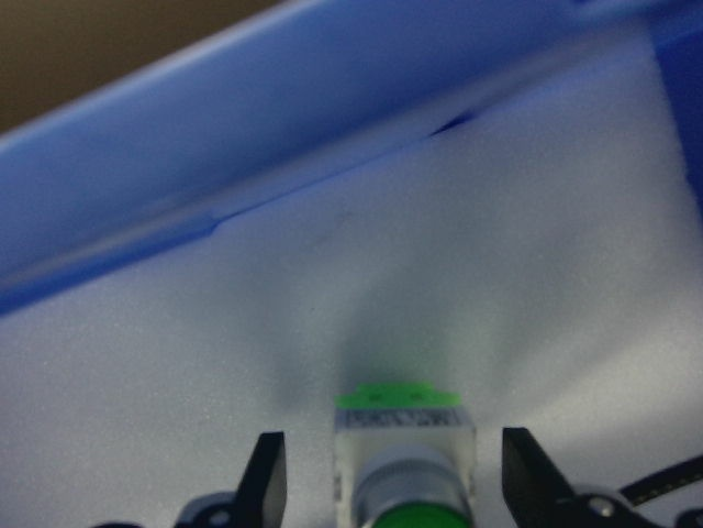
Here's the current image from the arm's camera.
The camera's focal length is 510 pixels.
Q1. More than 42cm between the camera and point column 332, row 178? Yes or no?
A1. no

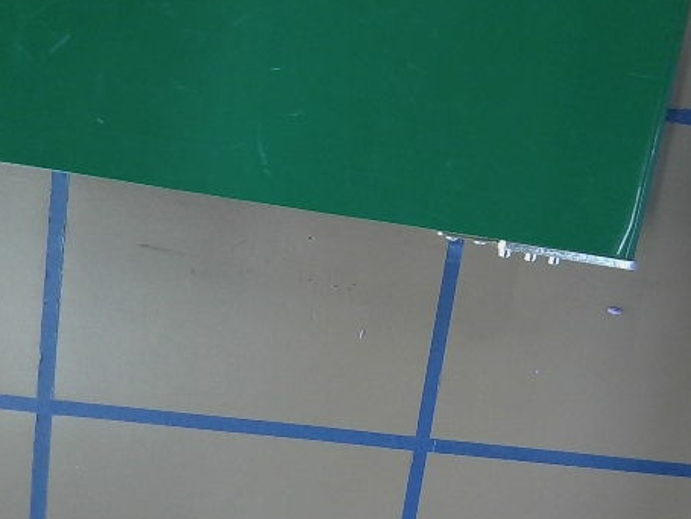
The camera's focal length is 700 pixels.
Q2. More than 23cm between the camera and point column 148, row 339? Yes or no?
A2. yes

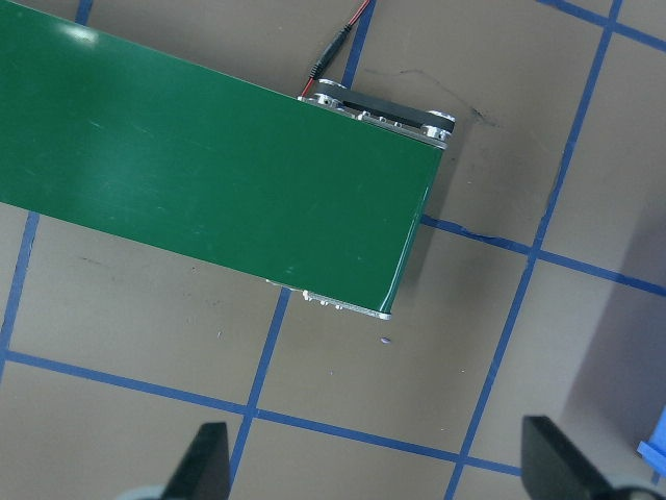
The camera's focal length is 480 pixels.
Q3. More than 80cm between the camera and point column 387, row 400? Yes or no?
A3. no

